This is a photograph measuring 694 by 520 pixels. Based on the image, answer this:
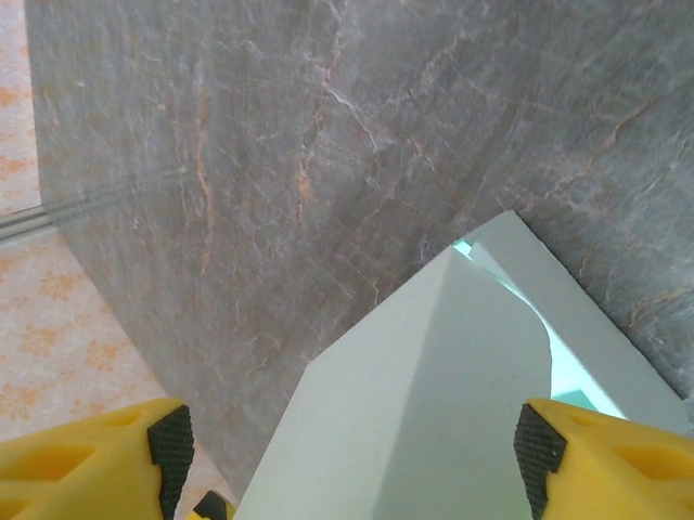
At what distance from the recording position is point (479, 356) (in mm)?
124

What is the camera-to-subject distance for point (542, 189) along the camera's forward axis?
0.165 meters

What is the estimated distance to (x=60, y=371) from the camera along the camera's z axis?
66.2 cm

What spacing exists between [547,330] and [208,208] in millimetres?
273

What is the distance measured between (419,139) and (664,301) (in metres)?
0.115

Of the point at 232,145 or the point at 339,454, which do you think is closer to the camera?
the point at 339,454

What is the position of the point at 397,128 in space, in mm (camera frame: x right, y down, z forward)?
(21, -59, 196)

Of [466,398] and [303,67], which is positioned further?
[303,67]

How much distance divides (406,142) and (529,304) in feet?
0.307

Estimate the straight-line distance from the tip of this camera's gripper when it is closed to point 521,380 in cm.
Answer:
5.9

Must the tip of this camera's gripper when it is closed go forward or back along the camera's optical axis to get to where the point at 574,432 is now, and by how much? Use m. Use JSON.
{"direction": "back", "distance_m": 0.022}

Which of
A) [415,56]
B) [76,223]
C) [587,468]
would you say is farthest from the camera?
[76,223]

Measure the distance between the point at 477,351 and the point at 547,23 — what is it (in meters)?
0.112

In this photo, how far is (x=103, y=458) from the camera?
0.210 ft

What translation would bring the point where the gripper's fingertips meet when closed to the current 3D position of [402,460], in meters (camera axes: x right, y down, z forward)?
(0.012, 0.012, 0.005)

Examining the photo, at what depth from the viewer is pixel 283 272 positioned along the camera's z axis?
1.004 ft

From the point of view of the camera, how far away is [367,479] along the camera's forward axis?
101mm

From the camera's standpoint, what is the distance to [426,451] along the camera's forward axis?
10.2cm

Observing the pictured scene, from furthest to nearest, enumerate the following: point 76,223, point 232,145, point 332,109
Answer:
point 76,223 → point 232,145 → point 332,109

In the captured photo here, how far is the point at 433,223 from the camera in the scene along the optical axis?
0.205 meters

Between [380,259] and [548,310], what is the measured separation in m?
0.108

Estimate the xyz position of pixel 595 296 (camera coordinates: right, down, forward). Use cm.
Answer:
(9.8, 1.6, 16.9)

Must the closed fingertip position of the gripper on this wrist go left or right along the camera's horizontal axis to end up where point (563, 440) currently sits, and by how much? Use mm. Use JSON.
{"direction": "right", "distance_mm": 36}

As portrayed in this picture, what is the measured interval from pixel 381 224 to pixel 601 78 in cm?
11.9

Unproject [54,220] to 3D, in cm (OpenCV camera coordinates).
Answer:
(-47.2, -5.7, 66.8)

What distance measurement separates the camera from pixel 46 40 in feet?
1.340
